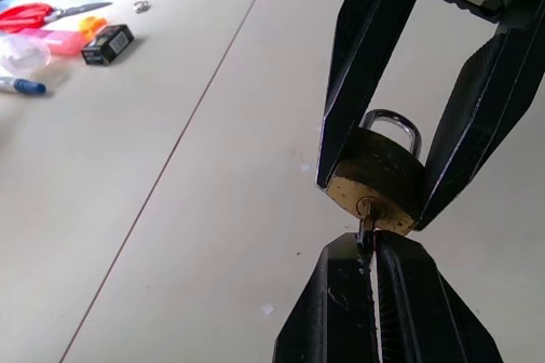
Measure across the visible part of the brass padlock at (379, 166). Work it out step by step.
Actual span: about 2.0 cm
Opposite edges: (344, 151), (421, 185)
Span in pixels = sqrt((421 - 344)^2 + (185 - 151)^2) = 84 px
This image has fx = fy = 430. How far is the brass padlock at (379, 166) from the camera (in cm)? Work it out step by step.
Distance from the camera = focal length * actual span / span in pixels = 430 * 2.0 / 84 = 10.2 cm
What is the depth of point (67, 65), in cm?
39.0
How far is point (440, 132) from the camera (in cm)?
10.7
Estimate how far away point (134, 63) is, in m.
0.372
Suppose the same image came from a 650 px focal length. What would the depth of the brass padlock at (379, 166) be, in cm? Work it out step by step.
Distance from the camera = focal length * actual span / span in pixels = 650 * 2.0 / 84 = 15.5 cm
